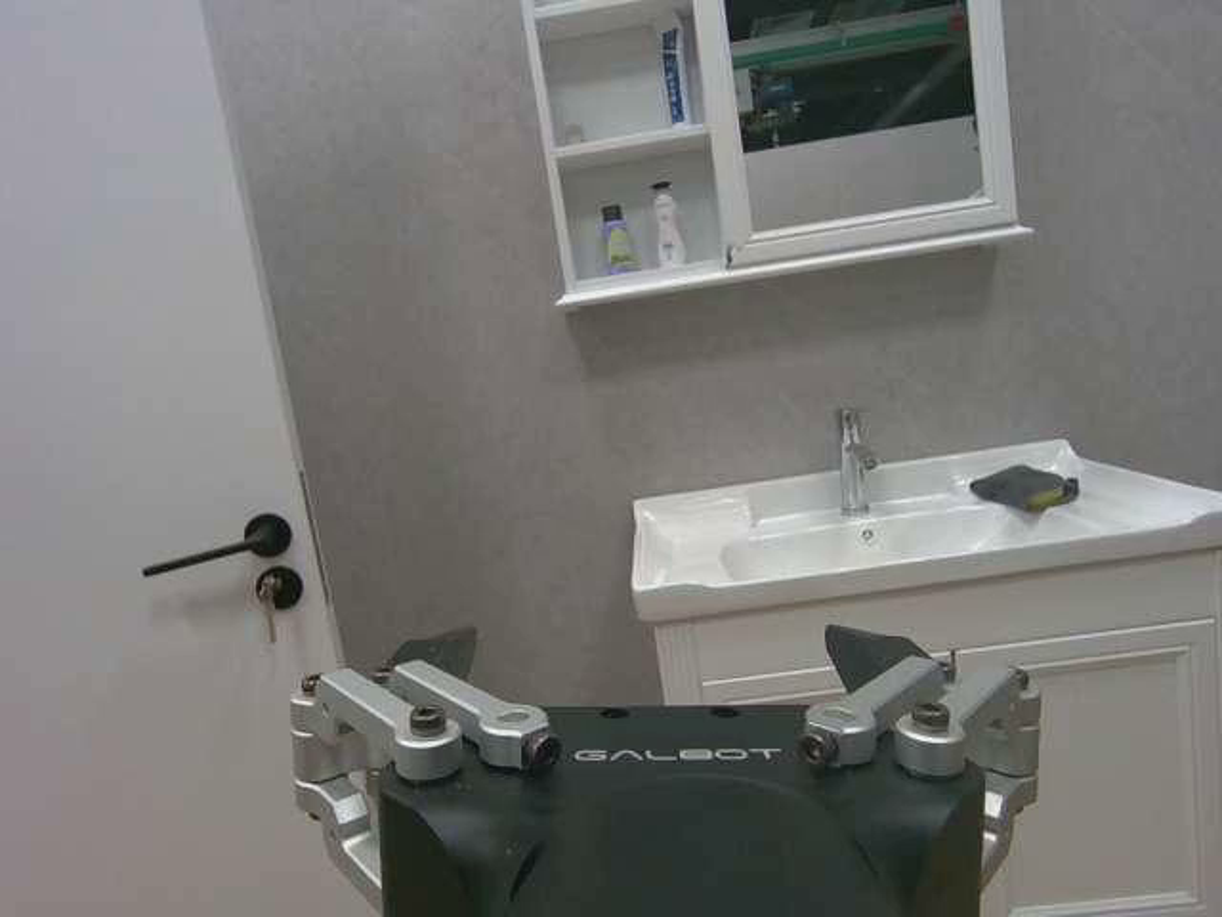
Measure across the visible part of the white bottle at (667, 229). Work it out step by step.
Actual size ≈ 10.7 cm
Edge pixels: (661, 181), (673, 266)
Size in pixels = √((673 − 661)² + (266 − 181)²) = 86 px
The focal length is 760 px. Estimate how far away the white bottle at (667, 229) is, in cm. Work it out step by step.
Depth = focal length × actual size ÷ size in pixels = 760 × 10.7 ÷ 86 = 94.6 cm
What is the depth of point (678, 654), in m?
0.773
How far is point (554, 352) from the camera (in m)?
0.918
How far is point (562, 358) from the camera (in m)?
0.935
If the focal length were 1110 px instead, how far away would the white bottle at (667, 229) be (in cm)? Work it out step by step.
Depth = focal length × actual size ÷ size in pixels = 1110 × 10.7 ÷ 86 = 138.1 cm
